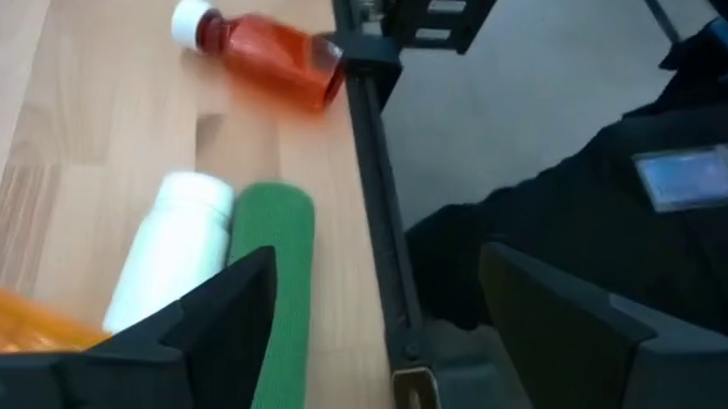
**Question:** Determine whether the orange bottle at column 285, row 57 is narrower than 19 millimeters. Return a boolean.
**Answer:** false

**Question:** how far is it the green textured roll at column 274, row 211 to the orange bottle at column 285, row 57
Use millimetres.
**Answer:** Measured in 3D, the distance from the green textured roll at column 274, row 211 to the orange bottle at column 285, row 57 is 103 millimeters.

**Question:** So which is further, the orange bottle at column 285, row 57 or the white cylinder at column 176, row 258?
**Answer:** When the orange bottle at column 285, row 57 and the white cylinder at column 176, row 258 are compared by camera distance, the farther is the orange bottle.

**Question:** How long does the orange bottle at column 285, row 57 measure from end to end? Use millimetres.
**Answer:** The span of the orange bottle at column 285, row 57 along its longest direction is 106 millimeters.

